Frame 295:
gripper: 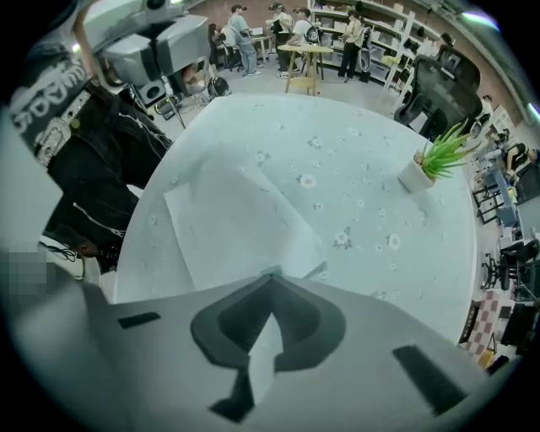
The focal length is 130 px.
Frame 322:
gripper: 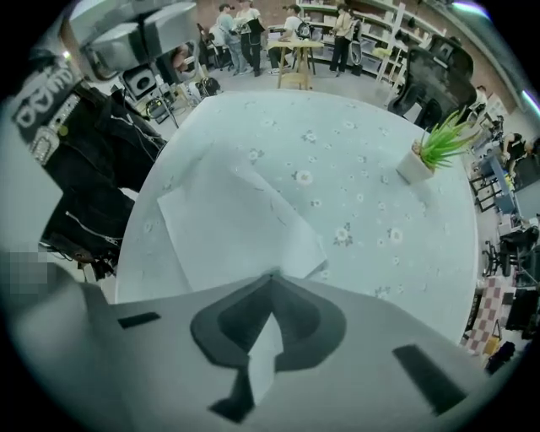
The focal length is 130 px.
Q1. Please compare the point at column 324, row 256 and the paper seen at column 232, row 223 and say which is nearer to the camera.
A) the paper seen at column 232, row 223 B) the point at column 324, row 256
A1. B) the point at column 324, row 256

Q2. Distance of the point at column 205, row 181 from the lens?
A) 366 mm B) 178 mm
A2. B) 178 mm

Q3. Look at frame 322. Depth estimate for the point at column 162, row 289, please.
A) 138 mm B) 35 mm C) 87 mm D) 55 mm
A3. A) 138 mm

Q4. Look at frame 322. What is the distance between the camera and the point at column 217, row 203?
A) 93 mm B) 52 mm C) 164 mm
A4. C) 164 mm

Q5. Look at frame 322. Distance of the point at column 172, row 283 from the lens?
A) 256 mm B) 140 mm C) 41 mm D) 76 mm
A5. B) 140 mm

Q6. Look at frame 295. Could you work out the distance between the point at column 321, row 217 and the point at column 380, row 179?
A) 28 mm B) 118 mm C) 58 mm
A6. B) 118 mm

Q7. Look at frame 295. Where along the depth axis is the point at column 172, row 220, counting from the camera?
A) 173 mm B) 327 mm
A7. A) 173 mm

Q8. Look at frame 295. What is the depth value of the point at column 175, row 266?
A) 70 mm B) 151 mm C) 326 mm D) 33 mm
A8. B) 151 mm

